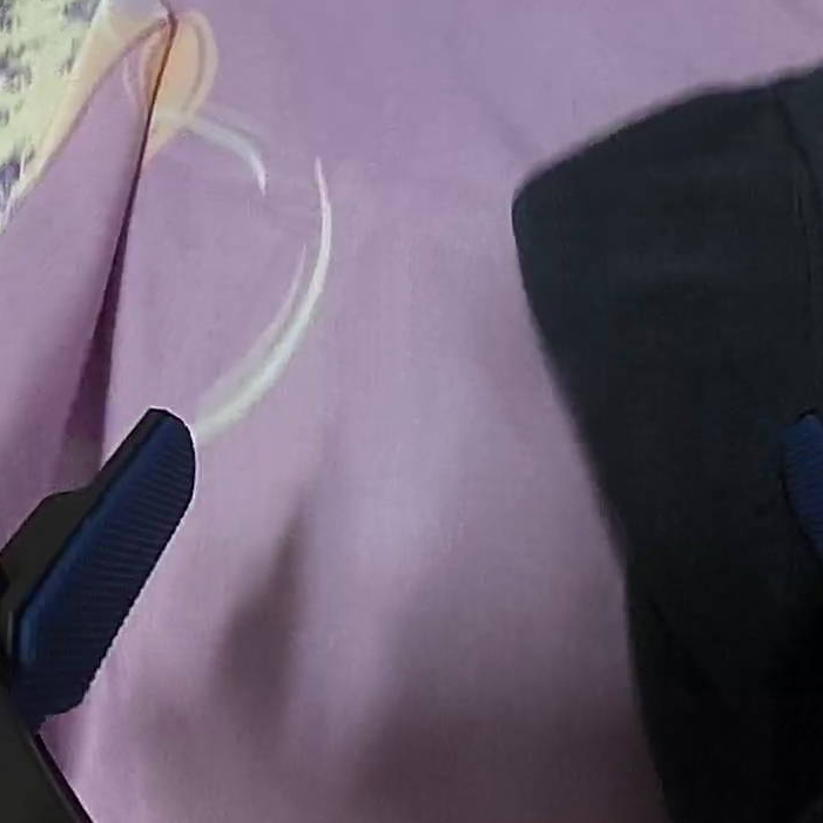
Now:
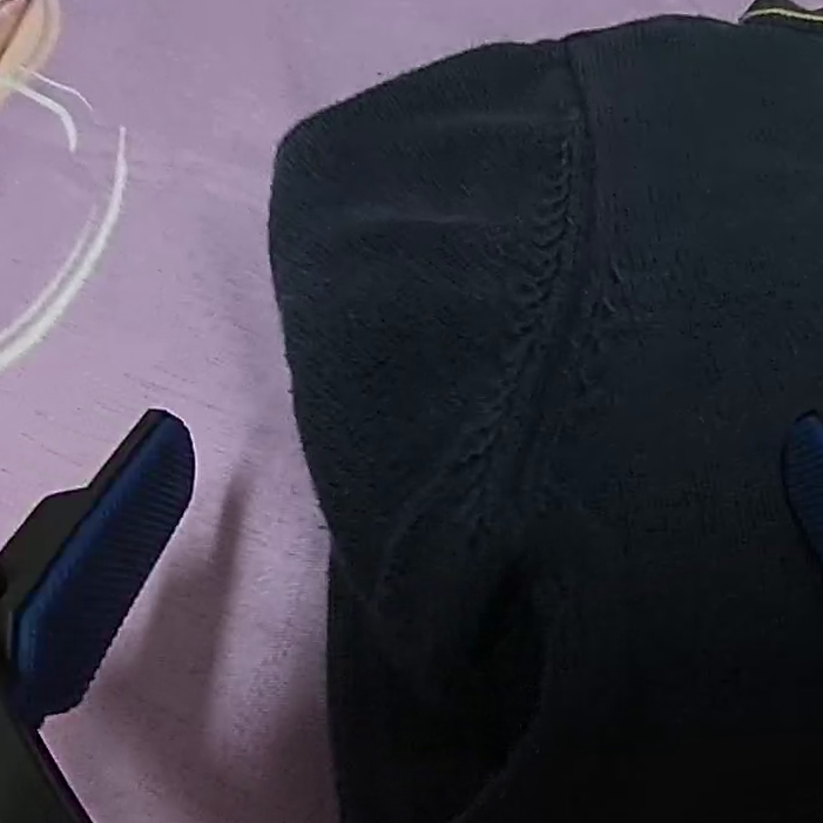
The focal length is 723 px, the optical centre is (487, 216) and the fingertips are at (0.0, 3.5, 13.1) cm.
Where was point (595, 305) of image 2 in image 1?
out of view
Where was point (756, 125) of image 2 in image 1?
out of view
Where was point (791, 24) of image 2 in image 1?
out of view
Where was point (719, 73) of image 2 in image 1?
out of view
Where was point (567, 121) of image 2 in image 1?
[792, 168]
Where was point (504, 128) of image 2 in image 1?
[737, 177]
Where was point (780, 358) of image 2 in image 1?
out of view
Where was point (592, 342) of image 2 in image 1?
out of view
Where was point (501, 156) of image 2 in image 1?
[741, 205]
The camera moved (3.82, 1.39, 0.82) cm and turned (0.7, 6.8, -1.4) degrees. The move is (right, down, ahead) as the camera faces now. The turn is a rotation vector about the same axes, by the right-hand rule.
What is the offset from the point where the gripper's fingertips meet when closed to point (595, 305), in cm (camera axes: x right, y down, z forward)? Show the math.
Same point in image 1: out of view, so can't triangulate
Depth by eye: about 13.2 cm
Right of the camera = (x - centre x) * depth / focal length = (595 - 487) * 13.2 / 723 = 2.0 cm
Down from the camera = (y - centre y) * depth / focal length = (305 - 216) * 13.2 / 723 = 1.6 cm
Offset = (right, down, depth) - fingertips = (2.0, 1.6, 13.2) - (0.0, 3.5, 13.1) = (2.0, -1.9, 0.1) cm
Is that point where the fingertips would close? maybe
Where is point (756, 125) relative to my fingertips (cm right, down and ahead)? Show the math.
Same point in image 1: out of view, so can't triangulate
Depth by eye: about 16.9 cm
Right of the camera: about 6.6 cm
Down from the camera: about -2.3 cm
Offset = (right, down, depth) - fingertips = (6.6, -2.3, 16.9) - (0.0, 3.5, 13.1) = (6.6, -5.8, 3.8) cm
Is that point where the fingertips would close? no
